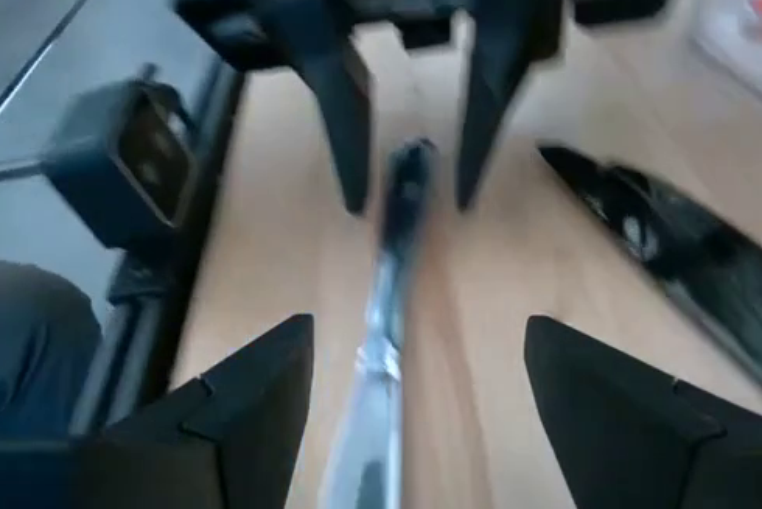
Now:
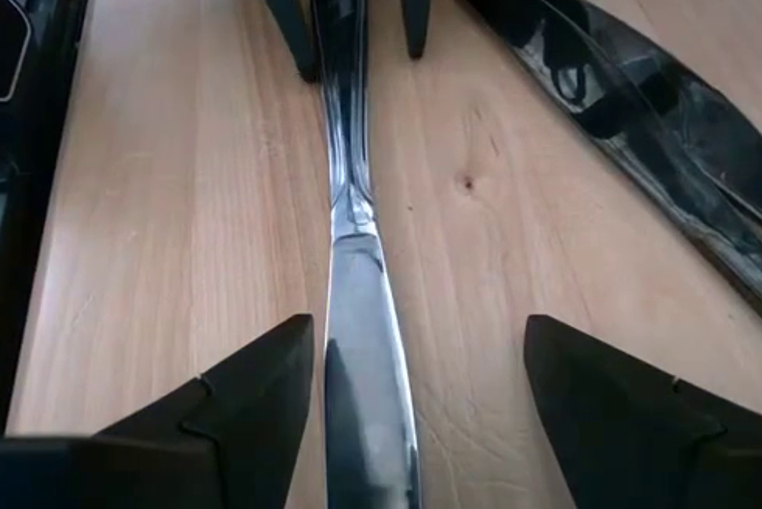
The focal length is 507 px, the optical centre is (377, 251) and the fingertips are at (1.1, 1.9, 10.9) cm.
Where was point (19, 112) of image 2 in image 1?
[178, 235]
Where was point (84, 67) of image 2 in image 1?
[226, 201]
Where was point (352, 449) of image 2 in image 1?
out of view
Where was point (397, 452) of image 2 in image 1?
out of view
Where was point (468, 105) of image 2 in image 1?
[558, 256]
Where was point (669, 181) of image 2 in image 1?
[738, 332]
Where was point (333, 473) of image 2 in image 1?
out of view
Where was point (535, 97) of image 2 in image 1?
[616, 252]
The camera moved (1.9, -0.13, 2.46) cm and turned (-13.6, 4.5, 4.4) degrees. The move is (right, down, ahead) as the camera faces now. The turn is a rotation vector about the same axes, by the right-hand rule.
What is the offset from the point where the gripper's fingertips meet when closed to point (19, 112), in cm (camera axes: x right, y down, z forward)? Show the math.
In image 1: (178, 235)
Lens distortion: small
Corrected for the turn = (178, 235) rotated by (13.6, -4.5, -4.4) degrees = (117, 127)
Shift in x = 117 - 19 = 98 px
Pixels from centre = 117 - 377 = -260 px
Depth = (focal length · move right - pixels from centre · move ahead) / shift = (507 · 1.9 - (-260) · 2.46) / 98 = (963.3 - (-639.6)) / 98 = 1602.9 / 98 = 16.4 cm
Right of the camera ≈ -11.8 cm
Down from the camera ≈ -4.5 cm
Offset = (right, down, depth) - fingertips = (-11.8, -4.5, 16.4) - (1.1, 1.9, 10.9) = (-12.9, -6.4, 5.5) cm
If I closed now, would that point be between the fingertips? no
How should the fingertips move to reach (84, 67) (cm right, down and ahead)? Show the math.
In image 1: (226, 201)
Lens distortion: small
Corrected for the turn = (226, 201) rotated by (13.6, -4.5, -4.4) degrees = (164, 86)
Shift in x = 164 - 84 = 80 px
Pixels from centre = 164 - 377 = -213 px
Depth = (focal length · move right - pixels from centre · move ahead) / shift = (507 · 1.9 - (-213) · 2.46) / 80 = (963.3 - (-523.98)) / 80 = 1487.28 / 80 = 18.6 cm
Right of the camera ≈ -10.9 cm
Down from the camera ≈ -6.8 cm
Offset = (right, down, depth) - fingertips = (-10.9, -6.8, 18.6) - (1.1, 1.9, 10.9) = (-12.0, -8.7, 7.7) cm
If I closed now, would that point be between the fingertips? no
